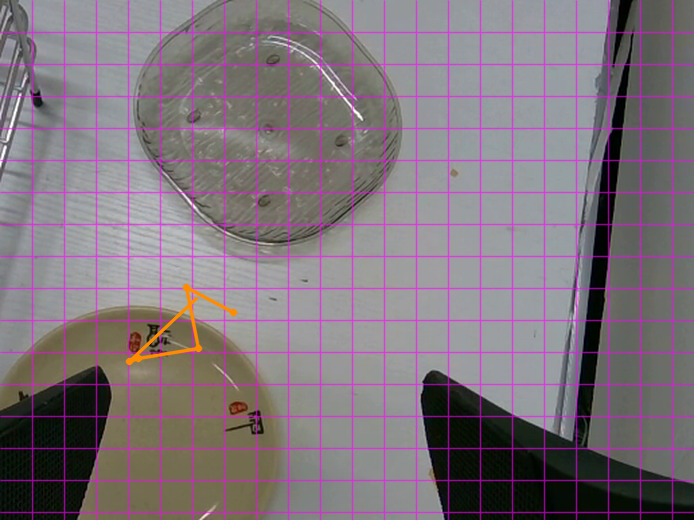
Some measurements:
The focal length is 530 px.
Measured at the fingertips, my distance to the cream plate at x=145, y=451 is 16.8 centimetres.
